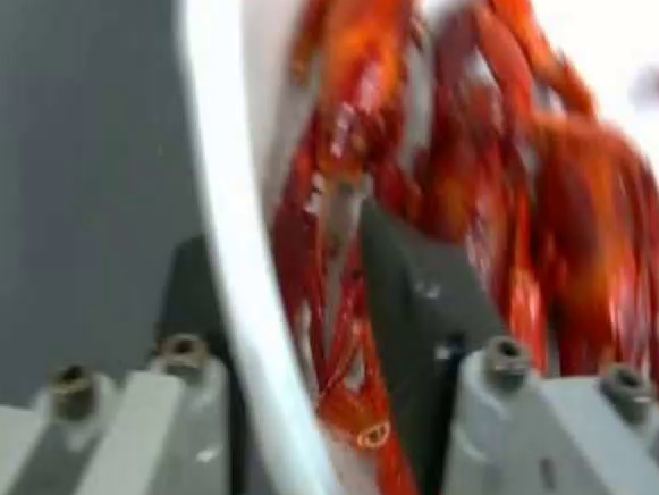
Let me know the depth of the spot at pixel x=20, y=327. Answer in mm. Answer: Looks like 156 mm.
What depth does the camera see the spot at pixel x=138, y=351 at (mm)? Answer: About 165 mm from the camera.
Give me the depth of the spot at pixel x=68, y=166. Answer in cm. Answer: That's 17.0 cm.
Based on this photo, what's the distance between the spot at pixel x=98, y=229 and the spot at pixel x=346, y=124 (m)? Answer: approx 0.083 m
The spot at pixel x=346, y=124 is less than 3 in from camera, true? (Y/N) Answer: N
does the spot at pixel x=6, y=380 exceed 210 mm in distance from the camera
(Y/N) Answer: N
